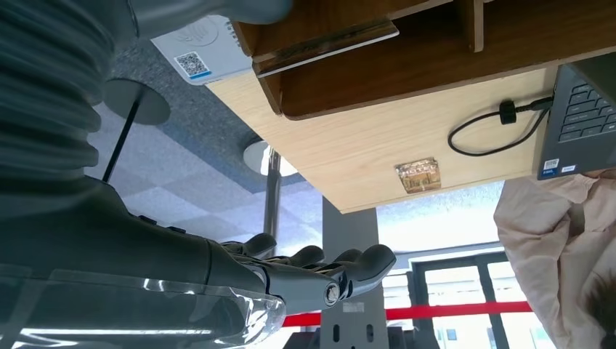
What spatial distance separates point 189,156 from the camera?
5.772ft

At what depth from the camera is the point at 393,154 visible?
0.43 m

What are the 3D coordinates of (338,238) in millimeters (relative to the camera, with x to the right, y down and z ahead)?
(108, 209, 1091)

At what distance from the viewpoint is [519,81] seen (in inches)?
12.42

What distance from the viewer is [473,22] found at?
0.427ft

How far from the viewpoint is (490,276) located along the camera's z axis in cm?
297.0

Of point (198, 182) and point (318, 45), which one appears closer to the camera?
point (318, 45)

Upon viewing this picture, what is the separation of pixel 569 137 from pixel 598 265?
1.512 feet

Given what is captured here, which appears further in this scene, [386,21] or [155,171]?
[155,171]

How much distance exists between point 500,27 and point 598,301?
785 mm

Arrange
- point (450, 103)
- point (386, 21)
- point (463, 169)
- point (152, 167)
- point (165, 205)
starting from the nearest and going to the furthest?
point (386, 21)
point (450, 103)
point (463, 169)
point (152, 167)
point (165, 205)

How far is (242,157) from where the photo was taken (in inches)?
68.90

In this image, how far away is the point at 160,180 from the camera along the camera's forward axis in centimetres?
200.0

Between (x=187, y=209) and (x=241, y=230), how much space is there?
1.763ft

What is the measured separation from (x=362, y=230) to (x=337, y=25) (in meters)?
1.00

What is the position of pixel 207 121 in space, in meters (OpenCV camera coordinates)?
(-0.479, -0.271, 1.490)

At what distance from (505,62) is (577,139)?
1.129ft

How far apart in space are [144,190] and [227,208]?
1.872 ft

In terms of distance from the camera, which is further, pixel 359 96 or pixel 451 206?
pixel 451 206

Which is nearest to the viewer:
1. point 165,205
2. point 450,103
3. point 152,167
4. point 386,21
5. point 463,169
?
point 386,21

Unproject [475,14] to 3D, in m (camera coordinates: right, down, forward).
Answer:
(0.069, -0.067, 0.128)

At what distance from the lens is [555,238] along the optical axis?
705 millimetres

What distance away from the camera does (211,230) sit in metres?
2.76
